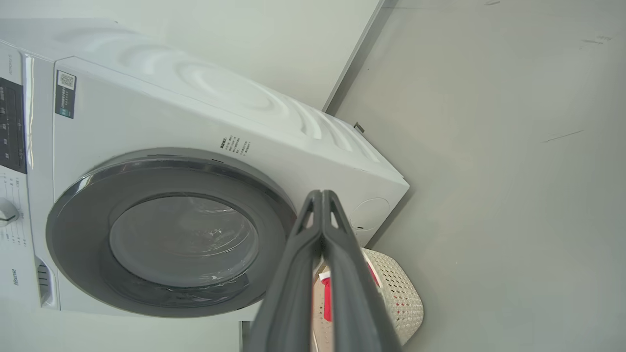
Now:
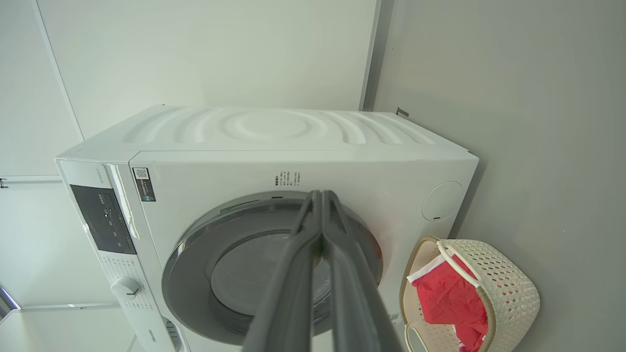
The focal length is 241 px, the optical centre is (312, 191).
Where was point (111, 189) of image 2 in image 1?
[20, 86]
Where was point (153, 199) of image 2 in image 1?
[70, 115]
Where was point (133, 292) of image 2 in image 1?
[6, 218]
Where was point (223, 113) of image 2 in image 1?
[184, 58]
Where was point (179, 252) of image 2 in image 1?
[80, 187]
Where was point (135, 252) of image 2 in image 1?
[25, 171]
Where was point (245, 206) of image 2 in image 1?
[180, 157]
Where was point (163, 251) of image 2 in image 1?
[61, 180]
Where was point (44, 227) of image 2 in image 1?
out of view
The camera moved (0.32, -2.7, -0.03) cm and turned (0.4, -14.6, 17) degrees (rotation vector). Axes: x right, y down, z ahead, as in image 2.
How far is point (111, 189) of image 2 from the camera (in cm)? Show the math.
In image 1: (20, 86)
Lens distortion: too large to triangulate
Depth by eye ≈ 39.9 cm
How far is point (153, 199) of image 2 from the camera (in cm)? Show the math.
In image 1: (70, 115)
Lens distortion: too large to triangulate
Depth by eye ≈ 41.5 cm
